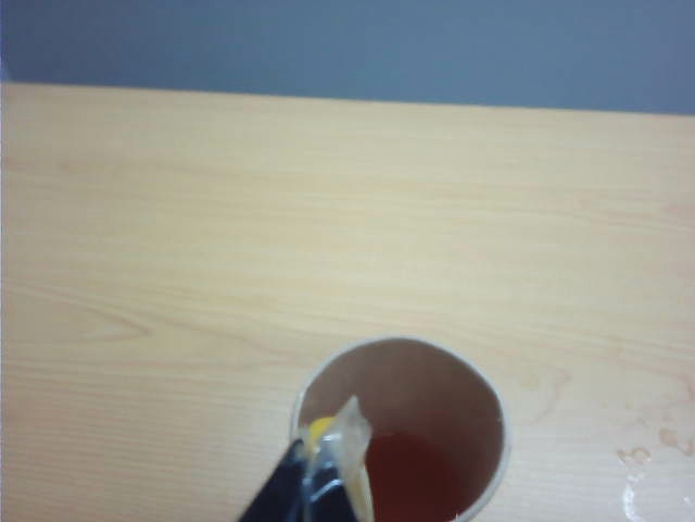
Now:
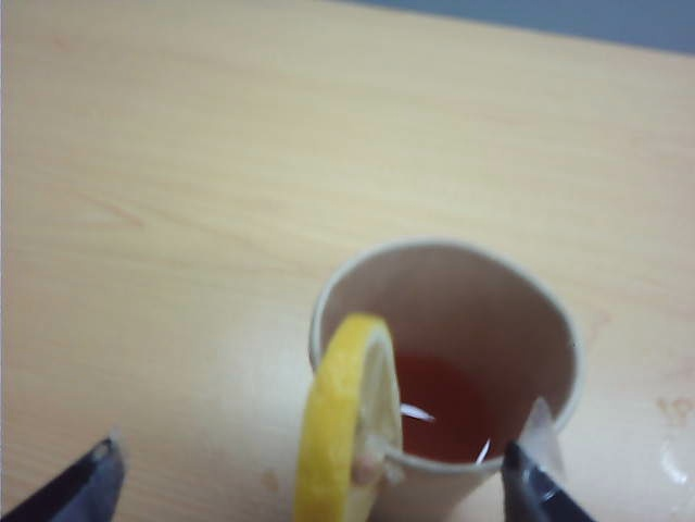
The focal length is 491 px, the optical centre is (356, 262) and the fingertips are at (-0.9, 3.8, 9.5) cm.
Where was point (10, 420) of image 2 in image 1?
out of view
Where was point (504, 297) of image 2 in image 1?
[451, 382]
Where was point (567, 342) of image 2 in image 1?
[499, 417]
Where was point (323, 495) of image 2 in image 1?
out of view
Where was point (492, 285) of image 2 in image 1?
[441, 372]
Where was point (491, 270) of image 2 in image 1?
[439, 360]
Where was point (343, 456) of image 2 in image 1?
out of view
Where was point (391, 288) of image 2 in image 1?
[360, 380]
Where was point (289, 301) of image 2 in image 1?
[282, 390]
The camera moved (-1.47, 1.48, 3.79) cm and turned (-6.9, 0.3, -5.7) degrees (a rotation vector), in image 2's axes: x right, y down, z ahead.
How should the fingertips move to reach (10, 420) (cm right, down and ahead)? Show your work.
Match in image 1: out of view, so can't triangulate
Estimated depth ≈ 20.3 cm
Right of the camera = (x - centre x) × depth / focal length = (10 - 356) × 20.3 / 491 = -14.3 cm
Down from the camera = (y - centre y) × depth / focal length = (420 - 262) × 20.3 / 491 = 6.5 cm
From the fingertips = (right, down, depth) - fingertips = (-14.3, 6.5, 20.3) - (-0.9, 3.8, 9.5) = (-13.4, 2.7, 10.8) cm
Between the fingers? no
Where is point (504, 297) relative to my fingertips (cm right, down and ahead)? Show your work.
Match in image 1: (451, 382)
Lens distortion: small
Without the rotation = (451, 382) rotated by (6.9, -0.3, 5.7) degrees = (437, 329)
Parallax in x = 437 - 504 = -67 px
Pixels from centre = 437 - 356 = 81 px
Depth = (focal length × move right - pixels from centre × move ahead) / parallax = (491 × (-1.47) - 81 × 3.79) / (-67) = (-721.77 - 306.99) / (-67) = -1028.76 / (-67) = 15.4 cm
Right of the camera = (x - centre x) × depth / focal length = (504 - 356) × 15.4 / 491 = 4.6 cm
Down from the camera = (y - centre y) × depth / focal length = (297 - 262) × 15.4 / 491 = 1.1 cm
From the fingertips = (right, down, depth) - fingertips = (4.6, 1.1, 15.4) - (-0.9, 3.8, 9.5) = (5.5, -2.7, 5.9) cm
Between the fingers? no
